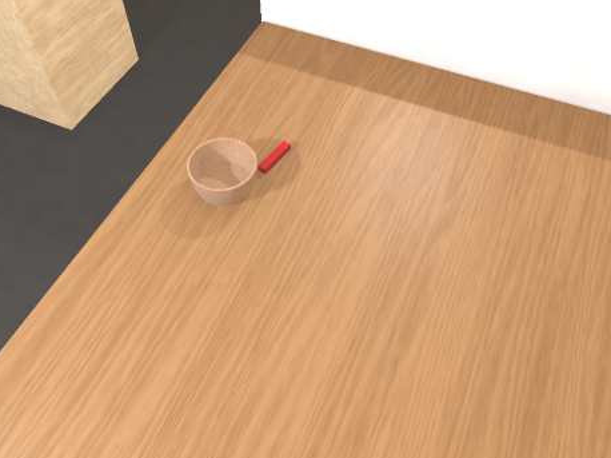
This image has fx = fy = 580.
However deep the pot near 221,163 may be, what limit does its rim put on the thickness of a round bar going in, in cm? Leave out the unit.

12.1

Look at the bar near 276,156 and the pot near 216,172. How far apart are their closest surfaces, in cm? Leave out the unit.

1.2

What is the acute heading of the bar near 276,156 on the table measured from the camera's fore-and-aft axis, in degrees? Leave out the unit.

35

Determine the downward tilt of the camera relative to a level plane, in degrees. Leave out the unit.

56

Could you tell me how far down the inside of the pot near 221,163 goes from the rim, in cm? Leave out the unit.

5.6

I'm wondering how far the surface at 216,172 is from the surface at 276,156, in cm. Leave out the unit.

12.1

